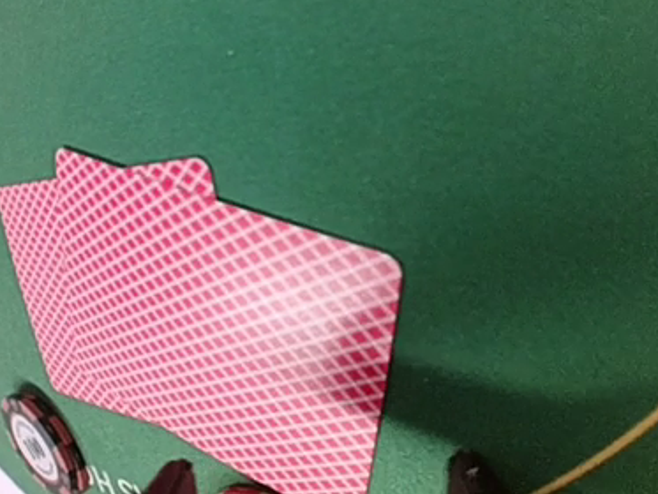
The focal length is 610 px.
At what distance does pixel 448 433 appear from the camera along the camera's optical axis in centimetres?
9.8

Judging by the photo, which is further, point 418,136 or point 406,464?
point 406,464

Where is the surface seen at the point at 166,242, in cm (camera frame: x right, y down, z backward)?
(-3.3, -0.1, -11.9)

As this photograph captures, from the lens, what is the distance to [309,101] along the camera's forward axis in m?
0.09

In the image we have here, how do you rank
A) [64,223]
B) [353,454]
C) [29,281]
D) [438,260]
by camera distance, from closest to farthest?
1. [438,260]
2. [353,454]
3. [64,223]
4. [29,281]

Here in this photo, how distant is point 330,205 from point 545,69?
40 millimetres

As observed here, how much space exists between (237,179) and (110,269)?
0.156ft

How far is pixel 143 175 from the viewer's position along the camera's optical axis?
4.61 inches

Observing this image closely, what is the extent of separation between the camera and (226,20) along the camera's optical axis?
0.10 metres

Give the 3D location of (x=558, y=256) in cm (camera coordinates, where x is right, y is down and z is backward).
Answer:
(3.1, 0.2, -7.9)

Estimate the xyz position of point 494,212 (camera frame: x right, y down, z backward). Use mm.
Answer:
(23, -5, -82)

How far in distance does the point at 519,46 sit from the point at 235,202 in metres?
0.06

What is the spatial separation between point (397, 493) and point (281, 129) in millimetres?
70

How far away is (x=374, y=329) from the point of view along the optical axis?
99 mm

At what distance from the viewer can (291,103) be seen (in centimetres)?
9.4

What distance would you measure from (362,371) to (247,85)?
5.2 cm

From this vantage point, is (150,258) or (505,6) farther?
(150,258)

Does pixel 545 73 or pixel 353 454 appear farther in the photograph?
pixel 353 454

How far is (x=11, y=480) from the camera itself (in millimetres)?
239

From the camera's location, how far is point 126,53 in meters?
0.11

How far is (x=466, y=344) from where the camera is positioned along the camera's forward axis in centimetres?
9.1

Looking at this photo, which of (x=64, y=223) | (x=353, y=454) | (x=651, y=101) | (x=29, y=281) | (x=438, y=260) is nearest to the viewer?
(x=651, y=101)

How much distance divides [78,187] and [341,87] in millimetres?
74
